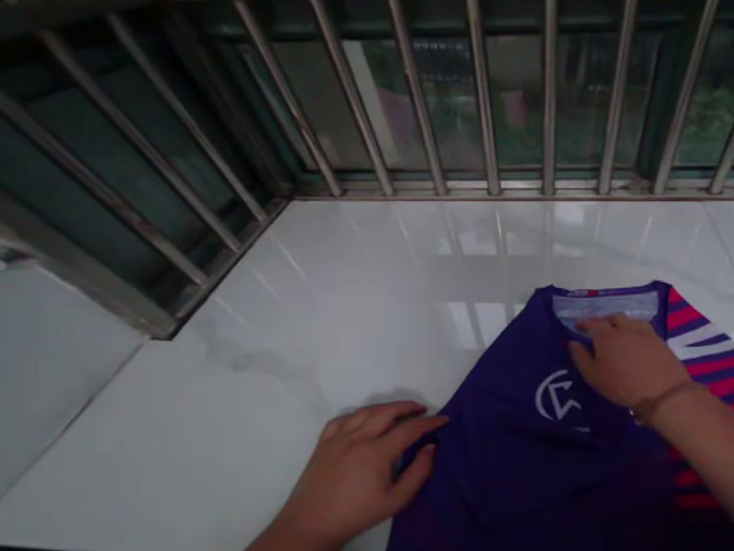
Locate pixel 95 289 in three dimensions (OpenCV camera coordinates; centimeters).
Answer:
(-29.1, 1.9, 65.8)

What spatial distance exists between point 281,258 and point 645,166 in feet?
2.427

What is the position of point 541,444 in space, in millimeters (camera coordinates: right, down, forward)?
(176, 231, 447)

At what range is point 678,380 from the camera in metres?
0.351

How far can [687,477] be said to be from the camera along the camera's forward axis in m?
0.369

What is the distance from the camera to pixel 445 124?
4.716 metres

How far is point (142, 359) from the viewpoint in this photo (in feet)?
2.337

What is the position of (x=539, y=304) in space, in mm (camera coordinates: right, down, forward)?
(229, 53, 583)

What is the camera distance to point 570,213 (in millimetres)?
843

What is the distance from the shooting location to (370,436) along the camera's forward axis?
46.8 centimetres

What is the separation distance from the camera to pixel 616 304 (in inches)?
21.97

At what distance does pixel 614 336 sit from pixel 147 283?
2.014ft

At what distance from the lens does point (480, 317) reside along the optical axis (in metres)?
1.207

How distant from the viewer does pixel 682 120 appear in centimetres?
58.9

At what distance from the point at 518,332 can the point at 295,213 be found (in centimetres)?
56.0
